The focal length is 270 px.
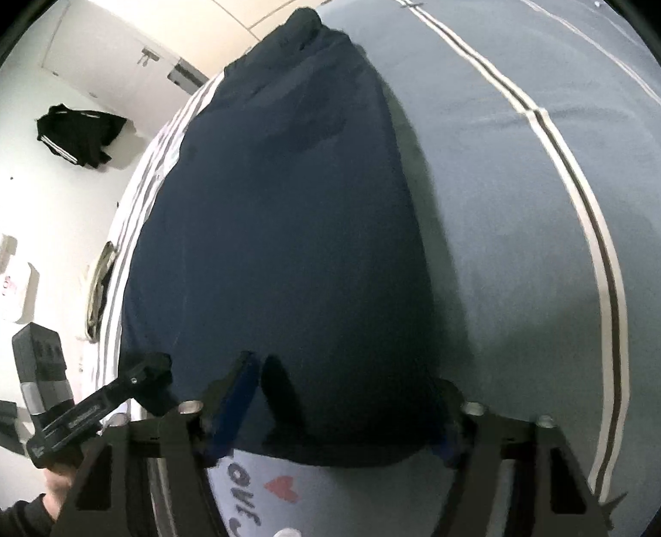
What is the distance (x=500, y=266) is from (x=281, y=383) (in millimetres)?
106

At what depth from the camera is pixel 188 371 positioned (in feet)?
0.495

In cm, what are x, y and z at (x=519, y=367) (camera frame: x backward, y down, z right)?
(-6.9, 3.4, 6.6)

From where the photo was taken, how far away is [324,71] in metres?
0.194

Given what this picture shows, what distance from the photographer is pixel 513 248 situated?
8.4 cm

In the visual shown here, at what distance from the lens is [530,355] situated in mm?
68

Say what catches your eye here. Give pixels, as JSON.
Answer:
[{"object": "black garment", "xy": [78, 135]}]

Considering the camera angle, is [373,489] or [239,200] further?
[239,200]

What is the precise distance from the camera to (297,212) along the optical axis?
140 mm

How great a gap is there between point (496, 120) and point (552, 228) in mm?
68

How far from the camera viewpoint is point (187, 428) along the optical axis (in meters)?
0.058

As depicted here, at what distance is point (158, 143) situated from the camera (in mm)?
681

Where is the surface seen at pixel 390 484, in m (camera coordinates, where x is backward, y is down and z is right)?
(-0.076, 0.084, 0.024)

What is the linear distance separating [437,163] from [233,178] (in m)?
0.147

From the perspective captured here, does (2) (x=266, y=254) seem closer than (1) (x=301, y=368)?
No

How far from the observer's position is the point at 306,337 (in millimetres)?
112

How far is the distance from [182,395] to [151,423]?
0.107 m
